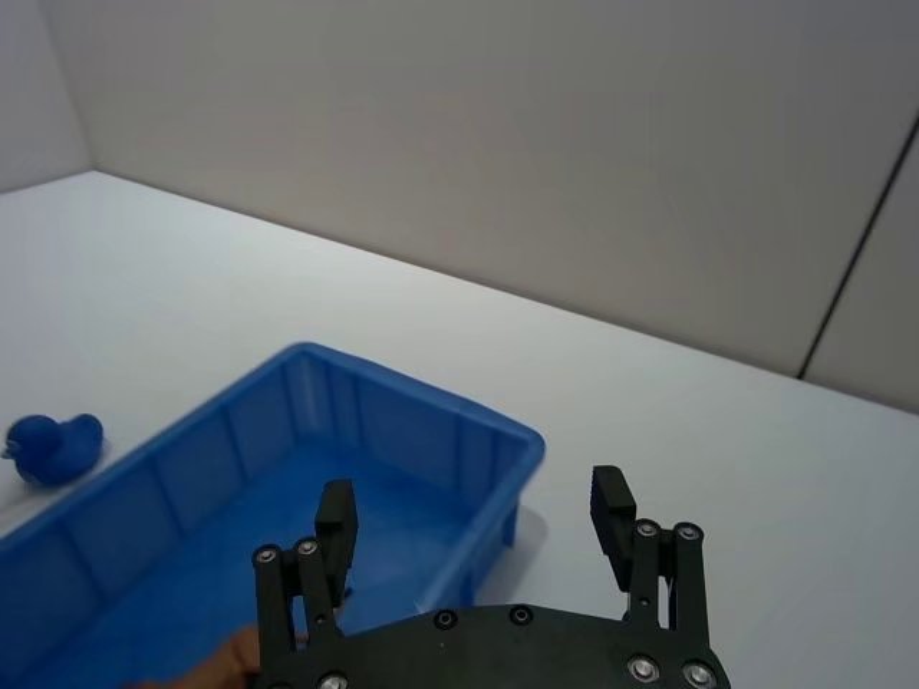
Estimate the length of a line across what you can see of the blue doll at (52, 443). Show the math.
Actual span ≈ 4.4 cm
Opposite edges: (52, 418), (52, 488)
Span in pixels = 488 - 418 = 70 px
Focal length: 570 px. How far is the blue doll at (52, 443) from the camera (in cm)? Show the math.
Depth = focal length × actual span / span in pixels = 570 × 4.4 / 70 = 35.8 cm
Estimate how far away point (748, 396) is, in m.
0.442
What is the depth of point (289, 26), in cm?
55.5
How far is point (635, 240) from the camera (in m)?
0.483
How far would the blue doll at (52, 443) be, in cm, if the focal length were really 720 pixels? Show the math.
Depth = focal length × actual span / span in pixels = 720 × 4.4 / 70 = 45.3 cm
